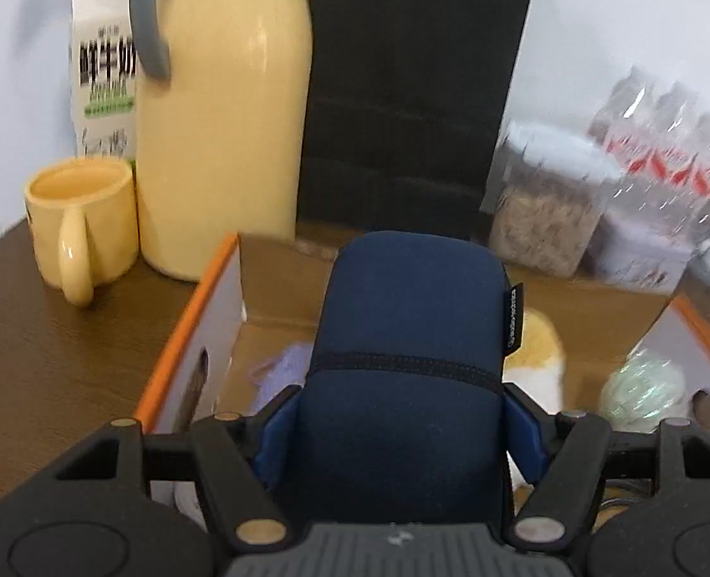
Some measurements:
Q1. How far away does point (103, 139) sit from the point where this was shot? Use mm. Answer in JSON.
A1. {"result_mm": 399}

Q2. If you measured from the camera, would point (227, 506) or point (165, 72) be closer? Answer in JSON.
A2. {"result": "point (227, 506)"}

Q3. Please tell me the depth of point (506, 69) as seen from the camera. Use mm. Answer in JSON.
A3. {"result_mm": 370}

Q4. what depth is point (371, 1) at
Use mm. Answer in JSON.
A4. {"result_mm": 368}

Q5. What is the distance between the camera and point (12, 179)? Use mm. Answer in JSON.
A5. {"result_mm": 650}

